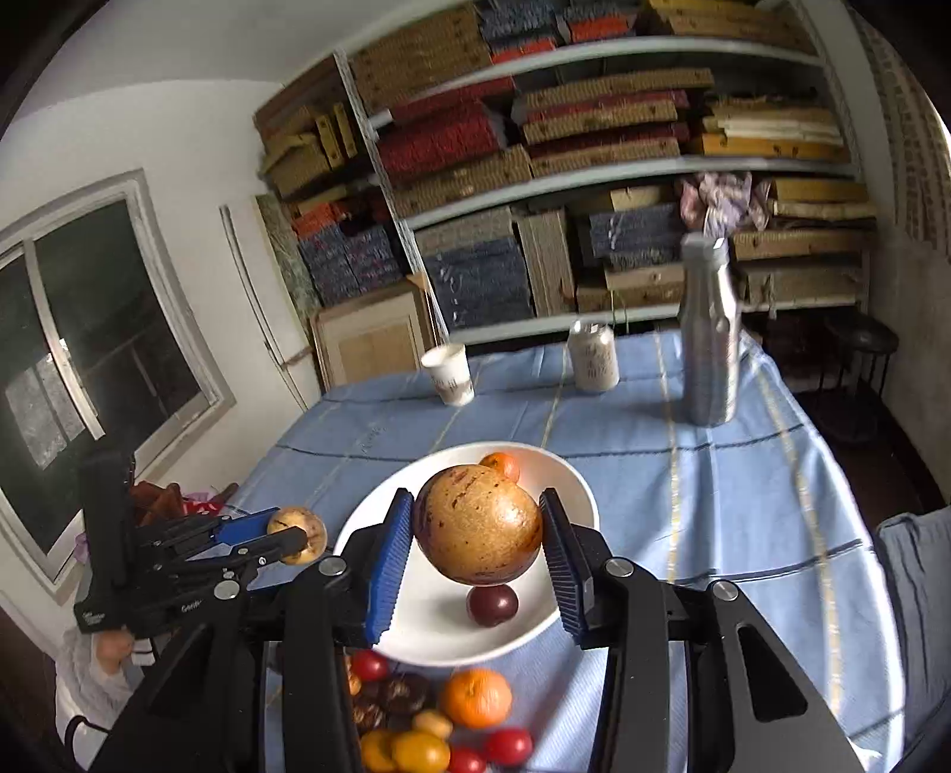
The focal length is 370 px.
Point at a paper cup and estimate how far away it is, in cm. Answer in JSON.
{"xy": [447, 366], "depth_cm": 55.6}
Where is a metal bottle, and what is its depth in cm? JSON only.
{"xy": [708, 315], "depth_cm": 31.4}
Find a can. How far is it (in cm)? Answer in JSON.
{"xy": [592, 350], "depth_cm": 46.1}
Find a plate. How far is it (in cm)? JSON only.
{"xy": [431, 629], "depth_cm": 26.4}
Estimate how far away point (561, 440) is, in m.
0.440
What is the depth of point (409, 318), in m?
1.427
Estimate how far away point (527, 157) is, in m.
1.039
